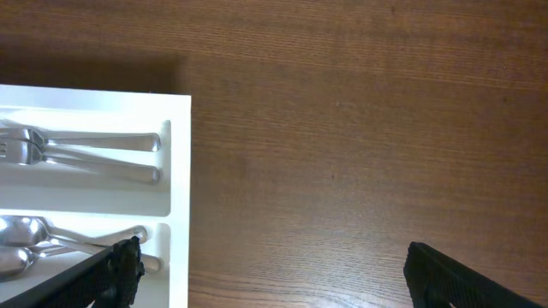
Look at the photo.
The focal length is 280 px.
forward TCP travel left to the fork at (20,152) (m) ... 0.195
TCP to the spoon at (23,230) along tool axis (m) ... 0.163
the spoon at (23,230) offset from gripper (L/R) (m; use signs: + is left) ... +0.271
